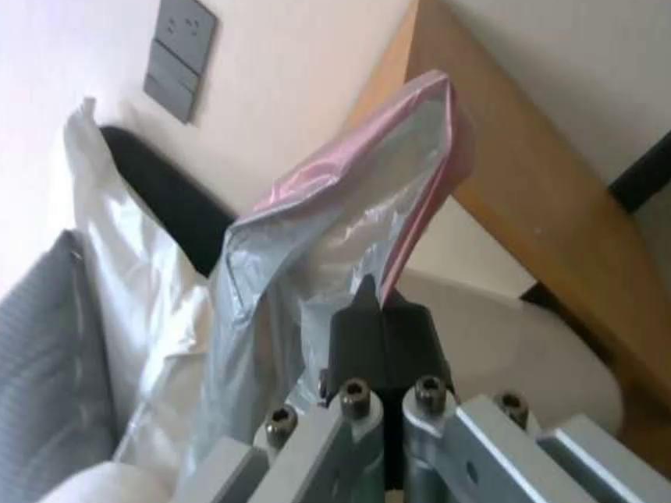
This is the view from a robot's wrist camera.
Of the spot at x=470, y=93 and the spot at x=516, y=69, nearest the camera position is the spot at x=470, y=93.
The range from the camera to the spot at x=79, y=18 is 0.660 m.
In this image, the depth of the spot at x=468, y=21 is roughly 0.531 m.
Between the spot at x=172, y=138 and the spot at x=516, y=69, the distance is 0.610 m.
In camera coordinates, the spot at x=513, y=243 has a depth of 0.309 m.
